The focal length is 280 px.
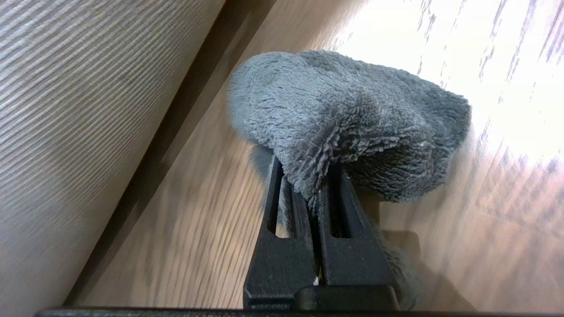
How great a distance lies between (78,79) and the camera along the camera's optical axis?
0.17 m

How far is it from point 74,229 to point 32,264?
0.05 metres

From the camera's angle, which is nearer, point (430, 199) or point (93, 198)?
point (430, 199)

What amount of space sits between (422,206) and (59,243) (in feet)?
0.91

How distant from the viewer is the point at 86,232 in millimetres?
243

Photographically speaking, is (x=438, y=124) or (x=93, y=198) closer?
(x=438, y=124)

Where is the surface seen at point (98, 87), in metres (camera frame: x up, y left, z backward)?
(0.045, 0.117, -0.176)

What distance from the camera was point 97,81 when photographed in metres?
0.17

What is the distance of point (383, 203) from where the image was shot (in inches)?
6.23

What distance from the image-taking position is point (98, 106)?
0.18 meters

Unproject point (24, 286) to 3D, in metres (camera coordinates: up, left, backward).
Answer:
(-0.110, 0.226, -0.245)

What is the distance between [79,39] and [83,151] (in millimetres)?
75

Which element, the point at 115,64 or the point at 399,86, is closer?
the point at 399,86

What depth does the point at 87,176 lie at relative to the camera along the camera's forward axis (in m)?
0.21

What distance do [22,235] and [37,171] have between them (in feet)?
0.21

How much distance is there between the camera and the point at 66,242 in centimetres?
23.6

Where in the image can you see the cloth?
[347, 119]

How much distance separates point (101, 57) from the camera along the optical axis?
167 millimetres
